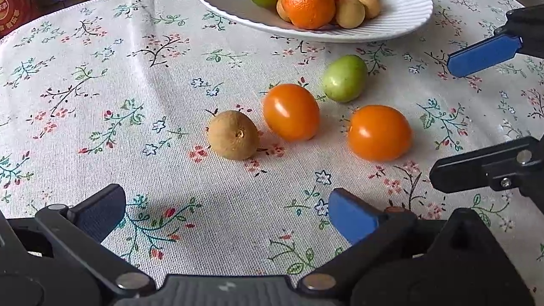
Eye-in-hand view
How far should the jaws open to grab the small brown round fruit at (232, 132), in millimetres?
27 millimetres
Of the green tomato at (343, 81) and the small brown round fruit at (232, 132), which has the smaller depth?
The small brown round fruit
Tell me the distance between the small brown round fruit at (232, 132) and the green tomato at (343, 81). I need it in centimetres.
7.8 centimetres
